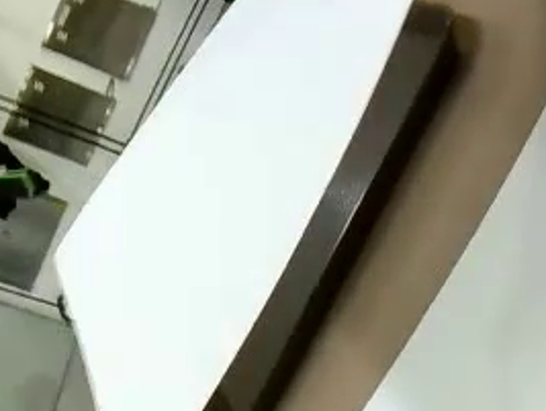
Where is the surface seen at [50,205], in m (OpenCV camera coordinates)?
(-1.354, -0.017, 4.380)

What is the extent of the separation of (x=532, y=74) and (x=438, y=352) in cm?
18.9

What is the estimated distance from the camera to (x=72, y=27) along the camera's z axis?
4.045m

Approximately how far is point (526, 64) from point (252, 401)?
0.319 meters

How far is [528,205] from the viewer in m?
0.422

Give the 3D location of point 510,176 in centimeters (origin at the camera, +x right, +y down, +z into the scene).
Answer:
(14.7, -2.0, 44.3)

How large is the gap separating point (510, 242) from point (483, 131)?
0.094 metres

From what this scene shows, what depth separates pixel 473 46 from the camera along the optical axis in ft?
1.731

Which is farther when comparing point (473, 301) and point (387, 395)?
point (387, 395)

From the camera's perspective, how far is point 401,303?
1.608 feet

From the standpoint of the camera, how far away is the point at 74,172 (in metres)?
4.312

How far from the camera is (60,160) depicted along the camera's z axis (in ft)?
13.966

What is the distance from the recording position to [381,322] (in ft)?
1.645

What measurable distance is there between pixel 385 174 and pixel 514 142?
10.9cm

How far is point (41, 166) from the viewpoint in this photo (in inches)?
166.90

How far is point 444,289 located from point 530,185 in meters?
0.086

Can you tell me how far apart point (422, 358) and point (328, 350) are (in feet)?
0.355

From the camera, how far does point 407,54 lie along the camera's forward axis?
0.596 m

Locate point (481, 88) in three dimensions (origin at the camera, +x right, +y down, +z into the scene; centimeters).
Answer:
(14.6, -8.3, 50.0)
